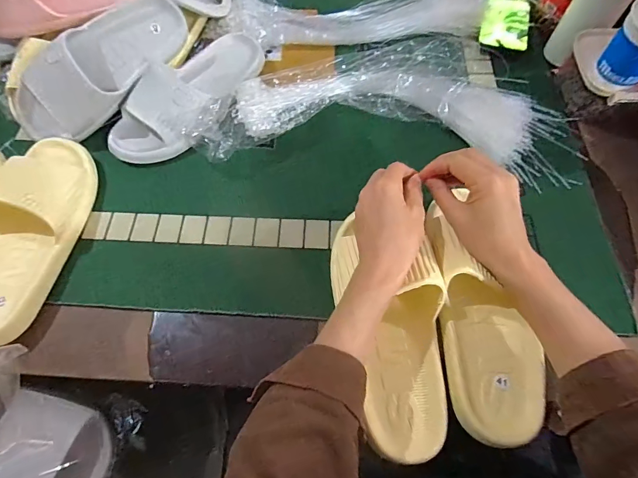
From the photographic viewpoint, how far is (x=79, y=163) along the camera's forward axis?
1.509 ft

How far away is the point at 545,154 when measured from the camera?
0.48m

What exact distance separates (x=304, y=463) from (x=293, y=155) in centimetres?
37.3

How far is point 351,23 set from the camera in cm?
60.9

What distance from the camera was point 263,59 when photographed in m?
0.56

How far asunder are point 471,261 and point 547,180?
0.641ft

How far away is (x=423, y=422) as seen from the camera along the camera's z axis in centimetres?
34.8

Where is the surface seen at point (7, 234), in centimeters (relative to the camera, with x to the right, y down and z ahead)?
(-35.8, -0.5, 41.1)

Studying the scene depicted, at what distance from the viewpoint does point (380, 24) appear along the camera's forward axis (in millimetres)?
605

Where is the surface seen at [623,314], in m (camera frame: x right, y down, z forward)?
(0.327, 0.081, 0.410)

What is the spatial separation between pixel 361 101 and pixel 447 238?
24.8cm

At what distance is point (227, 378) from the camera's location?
0.39 m

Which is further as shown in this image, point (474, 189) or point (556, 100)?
point (556, 100)

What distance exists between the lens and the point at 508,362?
14.69 inches

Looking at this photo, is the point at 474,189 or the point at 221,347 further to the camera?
the point at 221,347

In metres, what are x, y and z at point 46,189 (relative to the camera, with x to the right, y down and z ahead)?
(-0.317, -0.057, 0.416)

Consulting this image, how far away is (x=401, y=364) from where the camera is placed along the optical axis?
368 millimetres

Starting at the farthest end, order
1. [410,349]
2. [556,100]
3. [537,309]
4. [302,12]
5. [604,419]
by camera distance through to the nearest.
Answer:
[302,12] → [556,100] → [410,349] → [537,309] → [604,419]

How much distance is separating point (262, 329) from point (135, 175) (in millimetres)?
281

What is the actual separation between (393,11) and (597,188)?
403mm

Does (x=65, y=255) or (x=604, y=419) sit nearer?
(x=604, y=419)

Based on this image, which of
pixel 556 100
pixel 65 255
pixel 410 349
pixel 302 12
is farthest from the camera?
pixel 302 12

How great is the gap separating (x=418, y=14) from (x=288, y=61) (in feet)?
0.72
